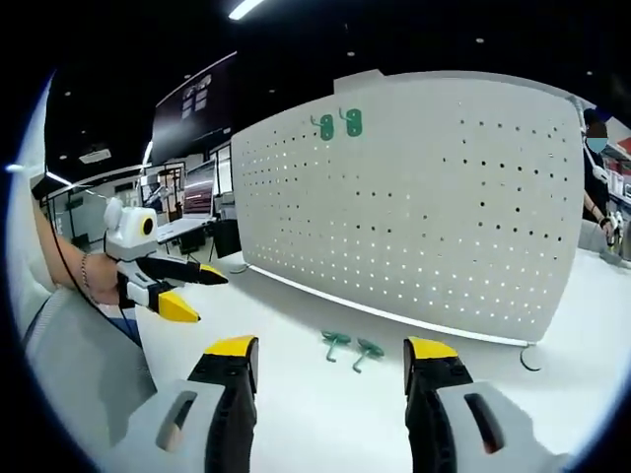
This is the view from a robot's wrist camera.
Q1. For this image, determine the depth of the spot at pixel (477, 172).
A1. 199mm

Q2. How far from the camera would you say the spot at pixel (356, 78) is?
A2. 2295mm

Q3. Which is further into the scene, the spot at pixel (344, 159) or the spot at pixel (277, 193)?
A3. The spot at pixel (277, 193)

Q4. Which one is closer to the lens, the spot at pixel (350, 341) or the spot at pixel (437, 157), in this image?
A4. The spot at pixel (437, 157)

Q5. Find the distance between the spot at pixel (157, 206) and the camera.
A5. 3402mm

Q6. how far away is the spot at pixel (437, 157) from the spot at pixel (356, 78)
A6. 3064mm

